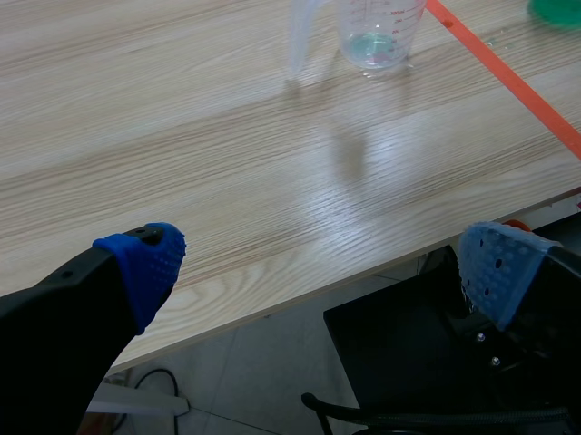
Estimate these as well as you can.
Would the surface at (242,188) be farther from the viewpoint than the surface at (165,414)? No
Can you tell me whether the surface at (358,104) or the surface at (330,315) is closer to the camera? The surface at (358,104)
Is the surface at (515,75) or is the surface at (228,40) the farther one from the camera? The surface at (228,40)
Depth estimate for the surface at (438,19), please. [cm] About 38.8 cm
